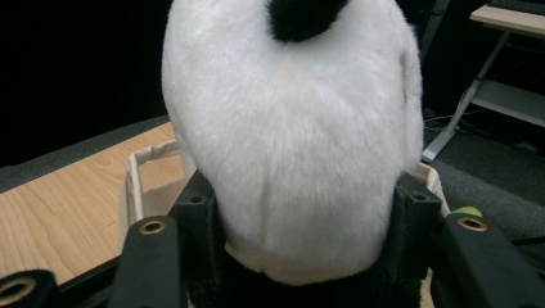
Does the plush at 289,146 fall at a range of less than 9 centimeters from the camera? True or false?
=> true
